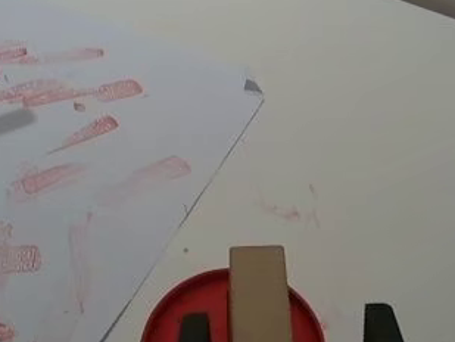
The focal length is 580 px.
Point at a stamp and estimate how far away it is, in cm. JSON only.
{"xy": [261, 322], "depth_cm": 17.7}
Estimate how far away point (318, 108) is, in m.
0.294
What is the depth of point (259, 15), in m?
0.337
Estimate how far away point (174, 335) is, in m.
0.204
